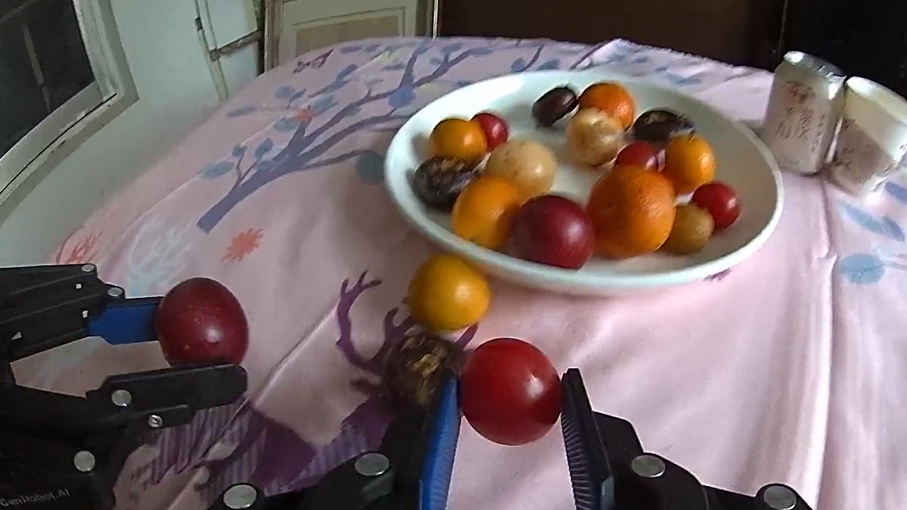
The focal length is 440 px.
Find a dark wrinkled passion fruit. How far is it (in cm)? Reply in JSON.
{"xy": [438, 180], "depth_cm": 25.4}
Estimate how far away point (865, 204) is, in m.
0.271
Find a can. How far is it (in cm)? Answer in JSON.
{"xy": [805, 103], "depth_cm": 26.7}
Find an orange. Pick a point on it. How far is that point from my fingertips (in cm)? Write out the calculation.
Where the fingertips would meet: pixel (514, 393), depth ≈ 12.9 cm
Orange: pixel (630, 206), depth ≈ 20.6 cm
Forward = object depth - fingertip depth = 20.6 - 12.9 = 7.7 cm
Right of the fingertips ≈ 5.6 cm
Down from the fingertips ≈ -6.7 cm
Straight-line distance = sqrt(forward^2 + right^2 + down^2) = sqrt(7.7^2 + 5.6^2 + (-6.7)^2) = 11.6 cm
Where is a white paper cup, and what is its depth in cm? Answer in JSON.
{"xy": [877, 129], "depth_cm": 23.5}
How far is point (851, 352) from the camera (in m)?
0.183
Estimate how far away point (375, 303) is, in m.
0.228
